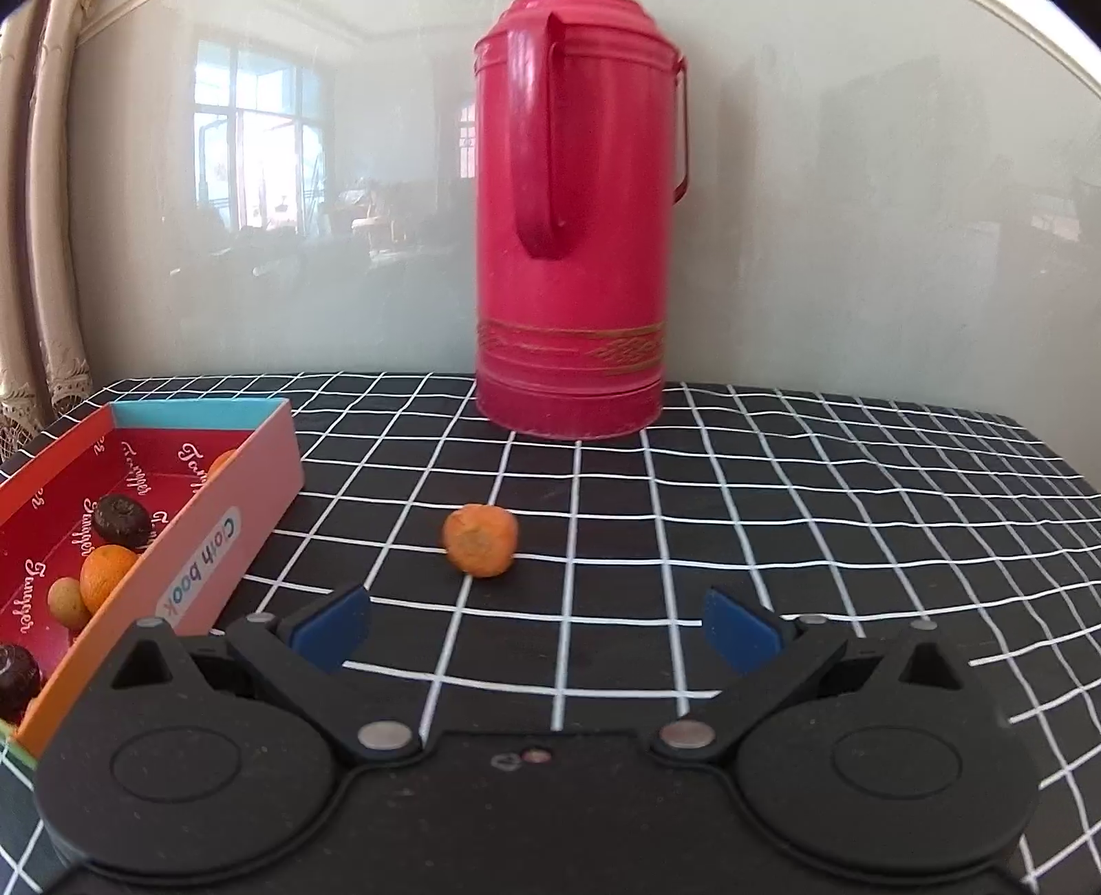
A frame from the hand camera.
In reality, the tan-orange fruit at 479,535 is 3.3 cm wide.
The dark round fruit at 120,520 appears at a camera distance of 21.0 cm.
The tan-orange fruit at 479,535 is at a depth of 21.7 cm.
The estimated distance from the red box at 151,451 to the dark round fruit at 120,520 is 9.2 cm.
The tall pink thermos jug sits 24.5 cm from the camera.
